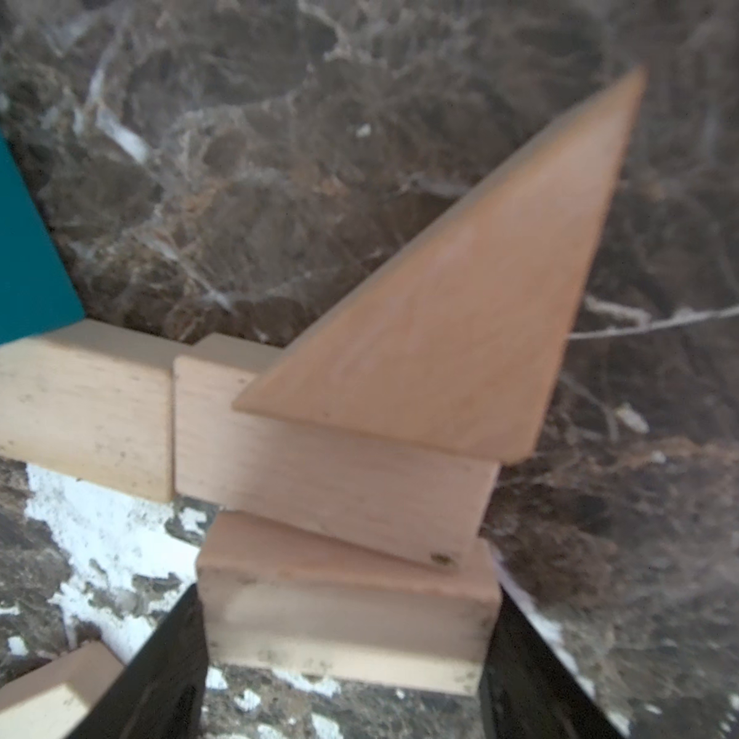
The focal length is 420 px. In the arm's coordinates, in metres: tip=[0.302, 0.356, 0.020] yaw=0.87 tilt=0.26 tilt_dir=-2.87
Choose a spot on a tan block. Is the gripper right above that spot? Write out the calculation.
Tan block: pixel (349, 633)
Where the gripper would land: (343, 607)
Offset right in the image ≈ 0.004 m
Offset up in the image ≈ 0.006 m, ignoring height (the point only appears below the landing spot because of the viewpoint)
Image right, in the arm's axes = (cos(yaw), sin(yaw)) = (cos(0.87), sin(0.87)) = (0.645, 0.764)
Image up, in the arm's axes = (-sin(yaw), cos(yaw)) = (-0.764, 0.645)
Move = offset right × image right + offset up × image up = 0.004 × (0.645, 0.764) + 0.006 × (-0.764, 0.645) = (-0.002, 0.007) m
New position = tip + move = (0.302, 0.356) + (-0.002, 0.007) = (0.300, 0.363) m
Distance to move = √((-0.002)² + 0.007²) = 0.007 m
Lined up (within 0.02 m)? 0.007 < 0.02, so yes
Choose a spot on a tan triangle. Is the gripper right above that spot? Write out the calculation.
Tan triangle: pixel (444, 308)
Where the gripper would land: (343, 607)
Offset right in the image ≈ 0.017 m
Offset up in the image ≈ 0.070 m
Image right, in the arm's axes = (cos(yaw), sin(yaw)) = (cos(0.87), sin(0.87)) = (0.645, 0.764)
Image up, in the arm's axes = (-sin(yaw), cos(yaw)) = (-0.764, 0.645)
Move = offset right × image right + offset up × image up = 0.017 × (0.645, 0.764) + 0.070 × (-0.764, 0.645) = (-0.043, 0.058) m
New position = tip + move = (0.302, 0.356) + (-0.043, 0.058) = (0.259, 0.414) m
Distance to move = √((-0.043)² + 0.058²) = 0.072 m
Lined up (within 0.02 m)? 0.072 ≥ 0.02, so no
